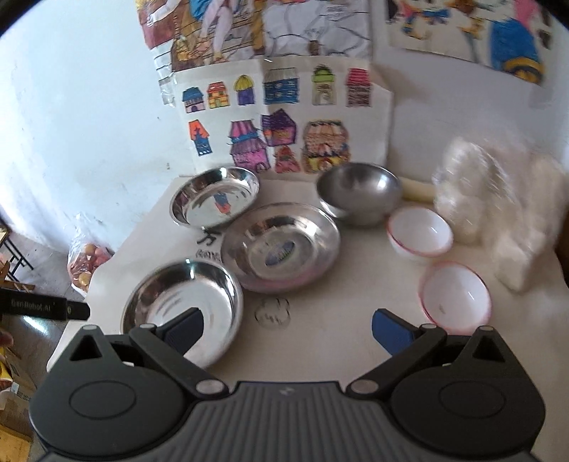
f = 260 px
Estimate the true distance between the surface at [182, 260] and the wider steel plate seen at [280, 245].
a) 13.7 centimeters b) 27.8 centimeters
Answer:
a
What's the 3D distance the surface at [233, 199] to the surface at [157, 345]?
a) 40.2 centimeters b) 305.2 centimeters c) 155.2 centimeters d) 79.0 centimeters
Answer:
a
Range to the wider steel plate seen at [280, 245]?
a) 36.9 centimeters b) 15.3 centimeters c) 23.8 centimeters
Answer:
a
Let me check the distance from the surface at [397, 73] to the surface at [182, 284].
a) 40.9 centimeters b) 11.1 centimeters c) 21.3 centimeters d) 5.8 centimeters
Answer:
a
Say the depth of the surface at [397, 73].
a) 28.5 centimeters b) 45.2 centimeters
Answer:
a
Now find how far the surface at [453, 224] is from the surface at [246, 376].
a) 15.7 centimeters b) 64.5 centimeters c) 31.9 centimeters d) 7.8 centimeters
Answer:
c
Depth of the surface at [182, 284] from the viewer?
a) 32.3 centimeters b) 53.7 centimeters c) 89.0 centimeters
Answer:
a
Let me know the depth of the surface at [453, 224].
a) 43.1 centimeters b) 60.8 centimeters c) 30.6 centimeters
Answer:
c
